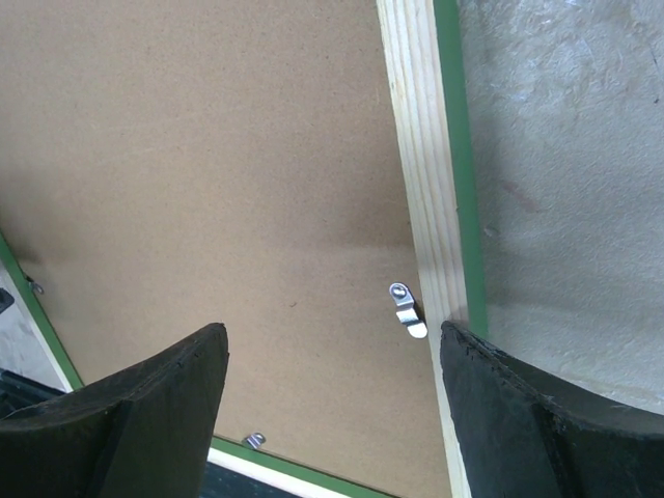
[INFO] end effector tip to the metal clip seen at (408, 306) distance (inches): 1.6
